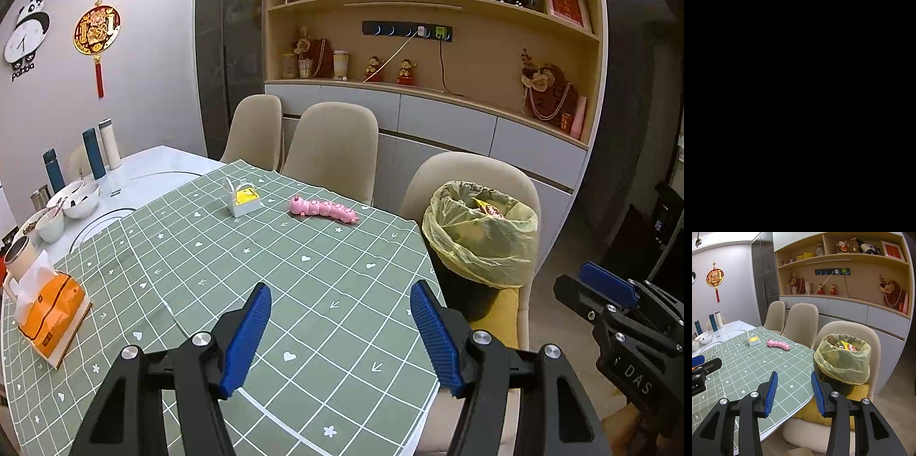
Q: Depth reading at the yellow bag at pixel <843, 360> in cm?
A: 37.0
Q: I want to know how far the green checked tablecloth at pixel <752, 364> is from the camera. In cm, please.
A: 43.6
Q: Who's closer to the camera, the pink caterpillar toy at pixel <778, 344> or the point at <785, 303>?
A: pink caterpillar toy at pixel <778, 344>
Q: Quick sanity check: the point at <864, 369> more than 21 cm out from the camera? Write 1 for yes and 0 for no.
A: 1
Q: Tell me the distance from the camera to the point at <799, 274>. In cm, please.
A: 140.0
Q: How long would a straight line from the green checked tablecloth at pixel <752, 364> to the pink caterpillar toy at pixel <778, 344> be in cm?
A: 17.5
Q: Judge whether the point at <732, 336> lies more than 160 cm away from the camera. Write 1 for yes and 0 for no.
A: 0
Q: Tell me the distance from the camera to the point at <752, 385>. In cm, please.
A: 33.5
